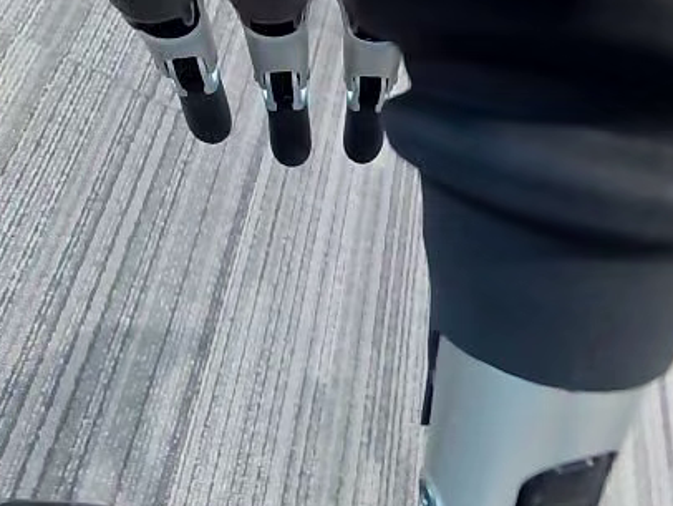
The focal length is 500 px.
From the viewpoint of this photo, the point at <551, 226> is 2 inches away.
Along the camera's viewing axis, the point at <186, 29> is 5 inches out.
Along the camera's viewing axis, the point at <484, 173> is 2 inches out.
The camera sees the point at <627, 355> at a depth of 2 inches.
